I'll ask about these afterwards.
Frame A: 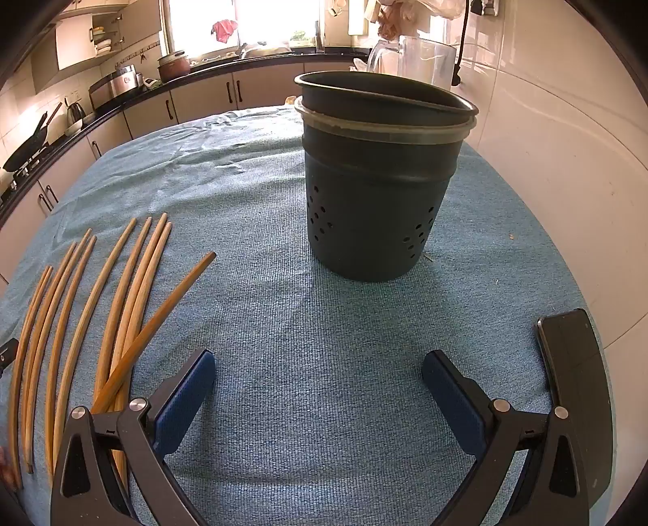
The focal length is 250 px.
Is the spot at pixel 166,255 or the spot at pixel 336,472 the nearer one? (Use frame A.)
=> It's the spot at pixel 336,472.
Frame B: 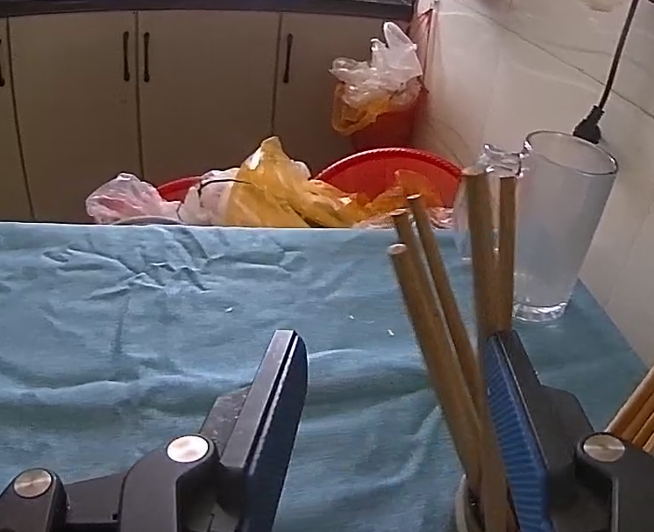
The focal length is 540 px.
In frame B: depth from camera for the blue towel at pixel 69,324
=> About 15.2 inches.
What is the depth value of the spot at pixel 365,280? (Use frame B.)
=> 18.5 inches from the camera.
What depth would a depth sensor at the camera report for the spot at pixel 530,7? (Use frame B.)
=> Roughly 28.6 inches from the viewpoint.
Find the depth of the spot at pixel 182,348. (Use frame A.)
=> Its depth is about 4.5 inches.
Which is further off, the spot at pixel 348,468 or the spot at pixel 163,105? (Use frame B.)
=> The spot at pixel 163,105, I'd say.
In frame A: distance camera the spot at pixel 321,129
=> Somewhere near 3.0 inches.
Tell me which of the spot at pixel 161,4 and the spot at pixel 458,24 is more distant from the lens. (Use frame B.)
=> The spot at pixel 161,4, by depth.
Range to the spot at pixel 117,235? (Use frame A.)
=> About 6.6 inches.
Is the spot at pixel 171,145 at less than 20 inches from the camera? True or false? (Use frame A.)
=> True
